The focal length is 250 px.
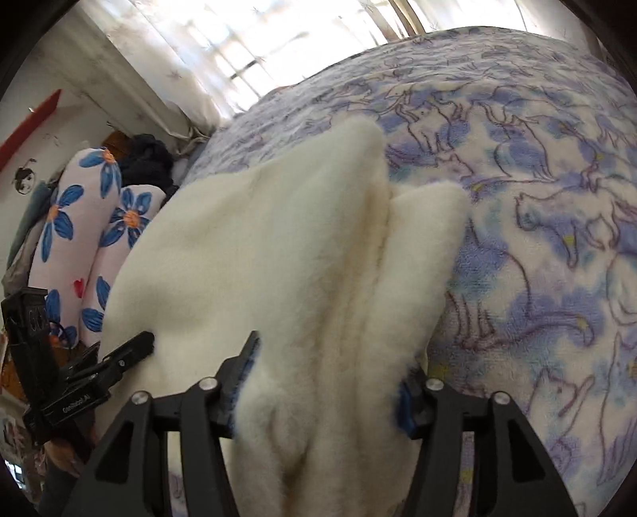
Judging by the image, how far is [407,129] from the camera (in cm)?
24.3

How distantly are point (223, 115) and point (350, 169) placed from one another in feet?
3.911

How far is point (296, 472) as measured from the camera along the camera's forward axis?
77mm

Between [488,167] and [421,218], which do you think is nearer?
[421,218]

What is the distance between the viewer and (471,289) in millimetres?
142

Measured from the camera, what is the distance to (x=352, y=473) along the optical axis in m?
0.079

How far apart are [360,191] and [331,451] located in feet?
0.384

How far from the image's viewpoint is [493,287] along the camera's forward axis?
133 mm

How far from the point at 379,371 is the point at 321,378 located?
0.024 meters

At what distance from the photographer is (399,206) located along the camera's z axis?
13.3cm

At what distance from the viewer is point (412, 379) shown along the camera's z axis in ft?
0.281

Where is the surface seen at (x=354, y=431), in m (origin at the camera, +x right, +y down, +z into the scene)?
(0.015, 0.066, 0.087)

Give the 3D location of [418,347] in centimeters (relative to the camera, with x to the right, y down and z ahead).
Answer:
(4.2, 3.1, 9.4)

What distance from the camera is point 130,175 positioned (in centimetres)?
65.9

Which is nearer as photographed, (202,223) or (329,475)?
(329,475)

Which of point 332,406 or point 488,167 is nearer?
point 332,406

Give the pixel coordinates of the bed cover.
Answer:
(538, 239)

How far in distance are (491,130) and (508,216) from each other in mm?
126
